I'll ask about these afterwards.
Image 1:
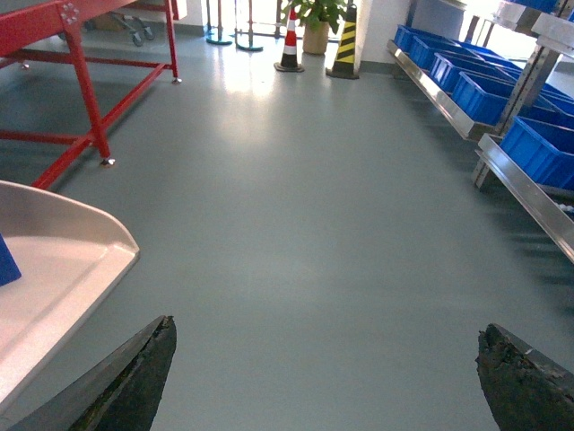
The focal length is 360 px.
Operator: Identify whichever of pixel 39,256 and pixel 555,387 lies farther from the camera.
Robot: pixel 39,256
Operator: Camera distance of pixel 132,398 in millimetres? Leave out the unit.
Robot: 77
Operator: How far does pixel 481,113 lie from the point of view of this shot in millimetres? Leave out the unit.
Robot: 2085
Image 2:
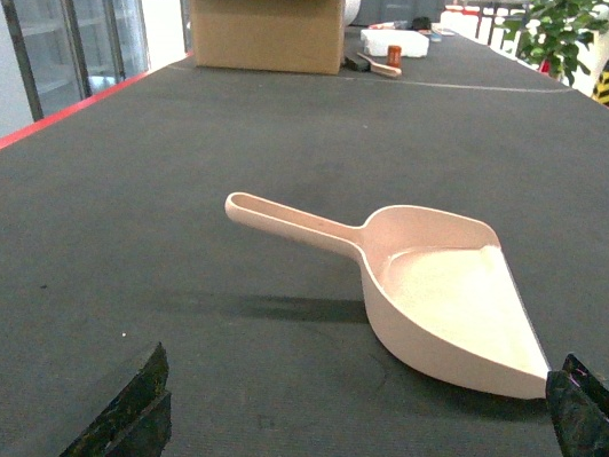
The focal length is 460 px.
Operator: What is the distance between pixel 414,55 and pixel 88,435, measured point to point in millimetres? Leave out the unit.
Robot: 1976
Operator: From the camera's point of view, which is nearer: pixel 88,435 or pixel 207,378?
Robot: pixel 88,435
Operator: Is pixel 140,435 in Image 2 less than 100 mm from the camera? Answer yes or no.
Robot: Yes.
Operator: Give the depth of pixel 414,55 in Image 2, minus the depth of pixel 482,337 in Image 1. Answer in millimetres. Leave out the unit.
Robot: 1722
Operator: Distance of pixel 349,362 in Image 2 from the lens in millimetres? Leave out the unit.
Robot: 374
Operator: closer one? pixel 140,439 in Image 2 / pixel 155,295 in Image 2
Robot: pixel 140,439 in Image 2
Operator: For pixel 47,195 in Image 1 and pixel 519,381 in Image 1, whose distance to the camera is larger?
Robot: pixel 47,195 in Image 1
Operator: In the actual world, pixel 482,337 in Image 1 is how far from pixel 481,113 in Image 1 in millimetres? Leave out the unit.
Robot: 2319
